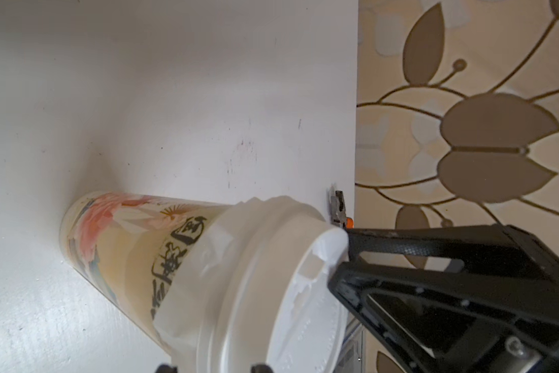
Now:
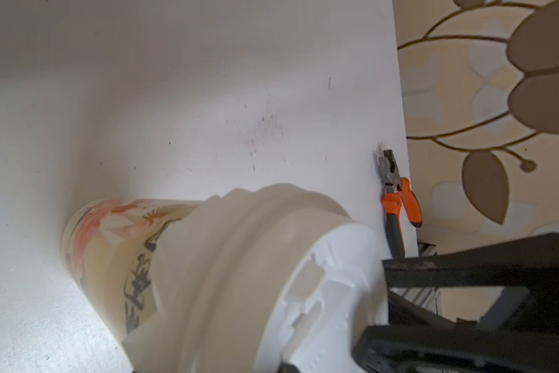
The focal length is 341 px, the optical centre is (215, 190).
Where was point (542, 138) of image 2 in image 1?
[459, 203]
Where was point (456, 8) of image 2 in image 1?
[406, 83]
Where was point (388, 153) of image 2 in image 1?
[339, 193]
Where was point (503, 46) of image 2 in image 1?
[438, 122]
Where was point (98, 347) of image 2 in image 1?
[68, 326]
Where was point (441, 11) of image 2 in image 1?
[394, 83]
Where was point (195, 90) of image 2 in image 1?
[190, 106]
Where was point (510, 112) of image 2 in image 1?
[437, 176]
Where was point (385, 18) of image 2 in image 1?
[350, 78]
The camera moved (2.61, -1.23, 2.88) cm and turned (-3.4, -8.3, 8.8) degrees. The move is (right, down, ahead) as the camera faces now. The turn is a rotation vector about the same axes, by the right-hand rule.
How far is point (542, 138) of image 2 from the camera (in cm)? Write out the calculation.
Same point in image 1: (459, 203)
Lens distortion: small
Corrected for the turn = (459, 203) rotated by (3.4, 8.3, -8.8) degrees = (541, 137)
Disparity in x = 541 − 542 = -1 px, too small to triangulate
Depth ≈ 44.7 cm
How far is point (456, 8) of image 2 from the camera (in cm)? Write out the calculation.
Same point in image 1: (406, 83)
Lens distortion: small, but non-square pixels can throw off triangulation
Depth ≈ 46.9 cm
